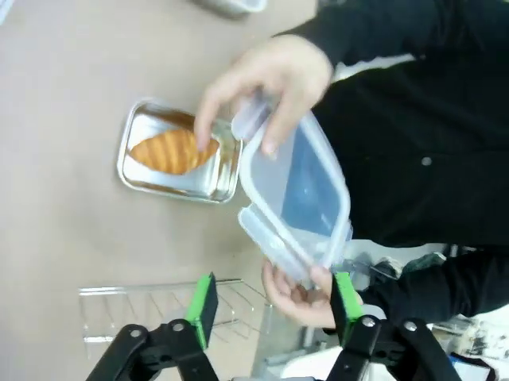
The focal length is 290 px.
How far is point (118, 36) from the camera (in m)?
0.38
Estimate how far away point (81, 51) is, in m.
0.34
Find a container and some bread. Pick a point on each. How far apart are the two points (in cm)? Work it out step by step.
Container: at (211, 182), depth ≈ 49.5 cm
Bread: at (170, 152), depth ≈ 41.0 cm
Offset across the image ≈ 6.3 cm
Depth offset = 49.5 - 41.0 = 8.5 cm
Total distance = √(offset across the image² + depth offset²) = √(6.3² + 8.5²) = 10.6 cm
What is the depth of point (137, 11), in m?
0.38
